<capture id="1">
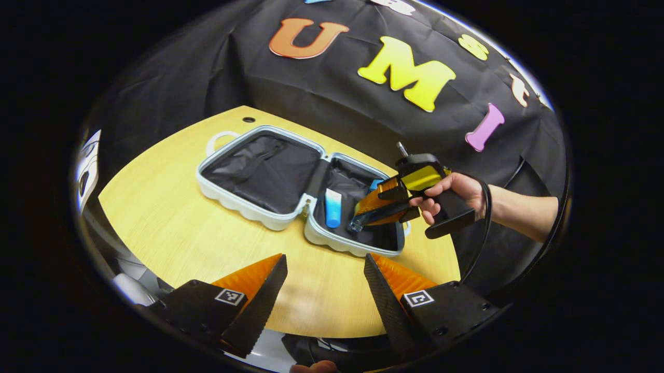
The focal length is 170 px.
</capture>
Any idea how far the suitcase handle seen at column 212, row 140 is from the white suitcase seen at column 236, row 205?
~189 millimetres
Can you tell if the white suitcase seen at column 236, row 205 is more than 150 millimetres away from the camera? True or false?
true
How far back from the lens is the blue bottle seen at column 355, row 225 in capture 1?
~321 millimetres
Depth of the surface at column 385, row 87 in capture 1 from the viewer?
~495 millimetres
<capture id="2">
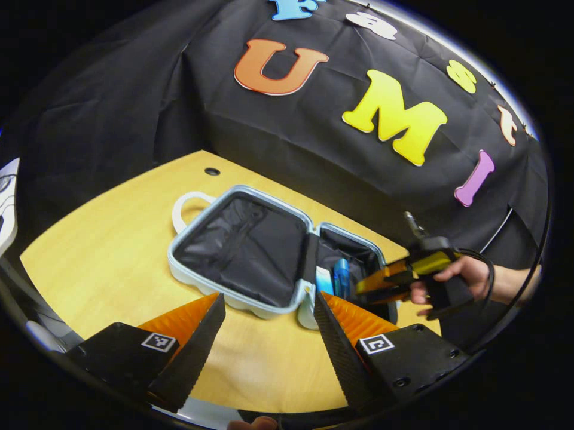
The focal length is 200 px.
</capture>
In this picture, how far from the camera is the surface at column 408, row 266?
~244 millimetres
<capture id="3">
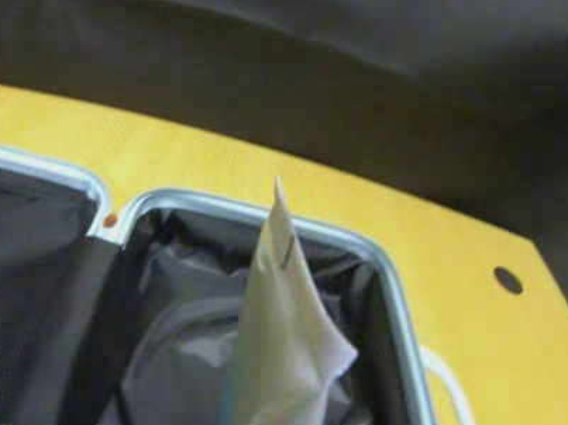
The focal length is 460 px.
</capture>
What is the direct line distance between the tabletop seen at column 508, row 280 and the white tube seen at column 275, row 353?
~563 millimetres
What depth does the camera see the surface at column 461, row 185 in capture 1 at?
~193 millimetres
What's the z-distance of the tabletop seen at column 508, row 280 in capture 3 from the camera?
~553 millimetres
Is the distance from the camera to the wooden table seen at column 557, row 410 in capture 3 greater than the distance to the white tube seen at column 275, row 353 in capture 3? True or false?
true
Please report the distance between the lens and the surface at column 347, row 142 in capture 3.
~575 millimetres
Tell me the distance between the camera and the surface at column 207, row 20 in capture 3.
~461 millimetres
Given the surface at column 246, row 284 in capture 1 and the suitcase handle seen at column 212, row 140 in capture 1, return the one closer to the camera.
the surface at column 246, row 284 in capture 1
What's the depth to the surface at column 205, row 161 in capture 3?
~519 millimetres
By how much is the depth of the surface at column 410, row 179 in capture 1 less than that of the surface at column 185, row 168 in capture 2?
269 millimetres
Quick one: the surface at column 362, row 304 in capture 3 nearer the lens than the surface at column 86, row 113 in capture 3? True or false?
true
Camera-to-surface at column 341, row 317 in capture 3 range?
~361 millimetres
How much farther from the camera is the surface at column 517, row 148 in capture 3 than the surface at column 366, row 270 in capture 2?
101 millimetres
